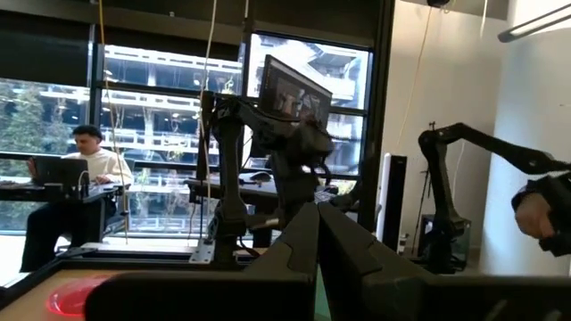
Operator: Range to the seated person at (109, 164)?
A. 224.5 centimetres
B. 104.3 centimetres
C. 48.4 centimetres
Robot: A.
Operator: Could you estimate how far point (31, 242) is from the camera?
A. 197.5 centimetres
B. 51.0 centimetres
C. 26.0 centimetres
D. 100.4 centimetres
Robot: A.
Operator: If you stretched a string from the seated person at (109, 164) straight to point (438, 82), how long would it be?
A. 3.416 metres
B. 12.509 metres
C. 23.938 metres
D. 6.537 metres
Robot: A.
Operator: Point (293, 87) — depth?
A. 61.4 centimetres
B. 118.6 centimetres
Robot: B.
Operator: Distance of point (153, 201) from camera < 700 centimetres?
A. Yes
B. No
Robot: A.
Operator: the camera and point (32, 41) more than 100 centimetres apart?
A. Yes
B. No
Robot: A.
